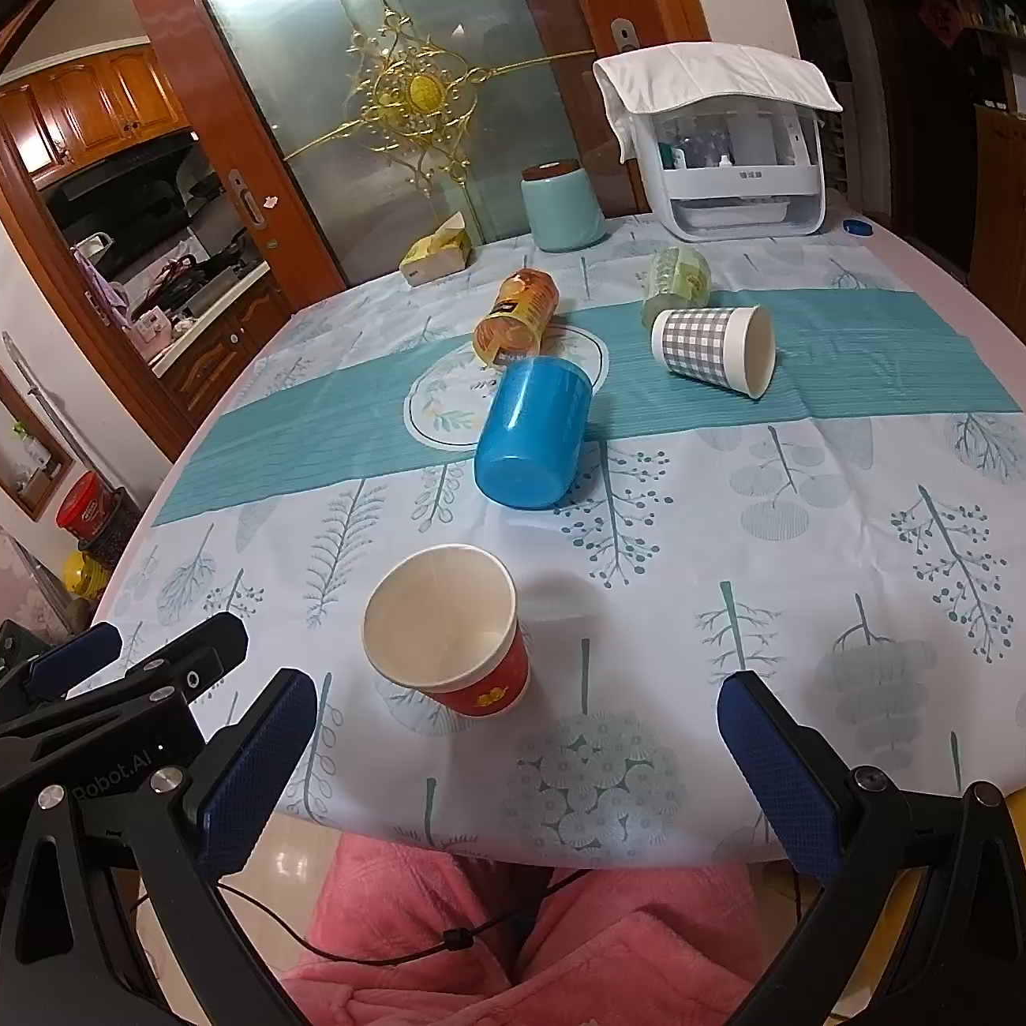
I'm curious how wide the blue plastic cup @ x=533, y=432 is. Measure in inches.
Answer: 2.6 inches.
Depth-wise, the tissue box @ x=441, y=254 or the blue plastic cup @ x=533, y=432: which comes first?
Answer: The blue plastic cup.
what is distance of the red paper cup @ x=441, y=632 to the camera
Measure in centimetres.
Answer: 25.1 centimetres.
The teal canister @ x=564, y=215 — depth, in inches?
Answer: 24.1 inches.
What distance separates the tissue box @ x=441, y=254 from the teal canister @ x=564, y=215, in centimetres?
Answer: 21.9 centimetres.
